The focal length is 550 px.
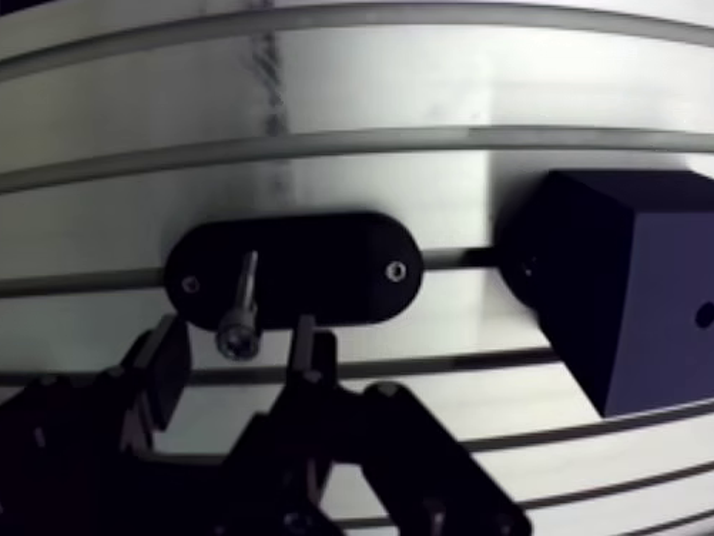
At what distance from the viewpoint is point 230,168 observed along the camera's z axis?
208mm

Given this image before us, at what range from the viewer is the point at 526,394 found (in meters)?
0.251

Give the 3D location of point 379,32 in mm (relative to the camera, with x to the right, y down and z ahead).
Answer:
(9, -89, 193)

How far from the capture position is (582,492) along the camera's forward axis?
0.283 metres

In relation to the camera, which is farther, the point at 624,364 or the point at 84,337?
the point at 84,337

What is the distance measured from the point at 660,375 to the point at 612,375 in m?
0.021

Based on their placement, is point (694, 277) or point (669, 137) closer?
point (694, 277)

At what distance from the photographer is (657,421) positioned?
10.44 inches

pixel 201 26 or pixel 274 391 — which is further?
pixel 274 391

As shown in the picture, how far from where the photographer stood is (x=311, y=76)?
0.197 metres

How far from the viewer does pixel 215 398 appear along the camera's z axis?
0.801 ft

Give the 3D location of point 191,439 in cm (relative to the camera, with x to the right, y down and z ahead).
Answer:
(-8.1, 8.5, 25.2)

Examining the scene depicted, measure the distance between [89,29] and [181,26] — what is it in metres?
0.039

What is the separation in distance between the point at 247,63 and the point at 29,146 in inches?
3.97

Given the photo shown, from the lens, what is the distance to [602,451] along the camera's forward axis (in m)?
0.268

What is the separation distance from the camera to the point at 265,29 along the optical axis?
19.3cm

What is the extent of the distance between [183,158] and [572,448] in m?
0.239

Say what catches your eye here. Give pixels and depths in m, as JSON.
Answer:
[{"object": "dark blue cube", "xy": [642, 292], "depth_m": 0.156}]
